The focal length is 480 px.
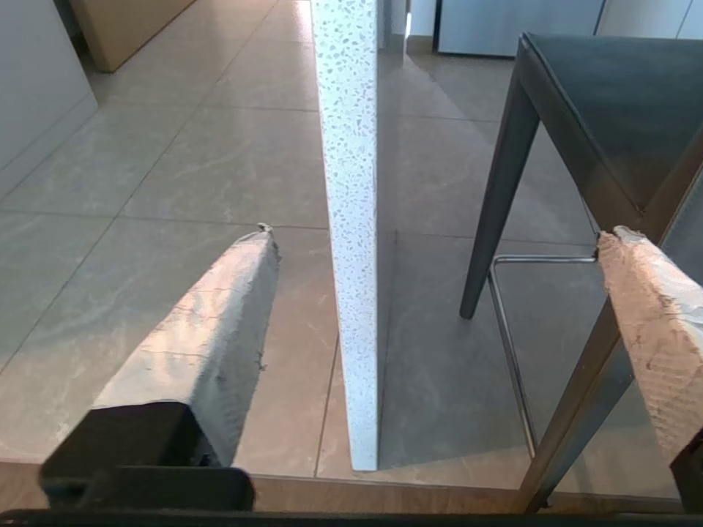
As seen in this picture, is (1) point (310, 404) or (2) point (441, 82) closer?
(1) point (310, 404)

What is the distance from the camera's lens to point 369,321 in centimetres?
46.2

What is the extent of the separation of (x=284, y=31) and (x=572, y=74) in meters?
1.877

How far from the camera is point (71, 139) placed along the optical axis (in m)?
1.475

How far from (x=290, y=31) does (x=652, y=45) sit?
183.0 cm

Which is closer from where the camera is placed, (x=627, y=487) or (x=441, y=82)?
(x=627, y=487)

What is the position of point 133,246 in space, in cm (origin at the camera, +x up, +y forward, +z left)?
(3.8, 114.0, 49.5)

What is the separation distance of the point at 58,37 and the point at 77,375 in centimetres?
104.1

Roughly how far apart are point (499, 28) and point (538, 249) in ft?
3.690

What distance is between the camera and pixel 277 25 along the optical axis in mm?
2133

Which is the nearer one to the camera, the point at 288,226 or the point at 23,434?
the point at 23,434

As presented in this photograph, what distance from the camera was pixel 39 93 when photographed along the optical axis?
4.451ft

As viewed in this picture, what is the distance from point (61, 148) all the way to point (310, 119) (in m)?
0.716

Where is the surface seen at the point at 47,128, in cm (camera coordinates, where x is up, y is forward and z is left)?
(37.1, 138.9, 83.2)

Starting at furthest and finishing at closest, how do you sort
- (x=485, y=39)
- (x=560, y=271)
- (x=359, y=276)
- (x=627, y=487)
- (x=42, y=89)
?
(x=485, y=39) → (x=42, y=89) → (x=560, y=271) → (x=627, y=487) → (x=359, y=276)

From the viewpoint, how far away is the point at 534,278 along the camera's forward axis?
1.030 meters

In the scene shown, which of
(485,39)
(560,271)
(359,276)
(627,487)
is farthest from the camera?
(485,39)

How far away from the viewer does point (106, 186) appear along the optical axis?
1.310 m

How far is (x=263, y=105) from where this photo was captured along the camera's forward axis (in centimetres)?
162.6

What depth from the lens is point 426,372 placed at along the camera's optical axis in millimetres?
872

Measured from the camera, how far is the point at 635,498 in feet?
2.266

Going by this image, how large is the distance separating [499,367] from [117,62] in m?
1.755

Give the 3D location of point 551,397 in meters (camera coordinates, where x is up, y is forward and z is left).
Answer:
(-0.244, 0.826, -0.363)
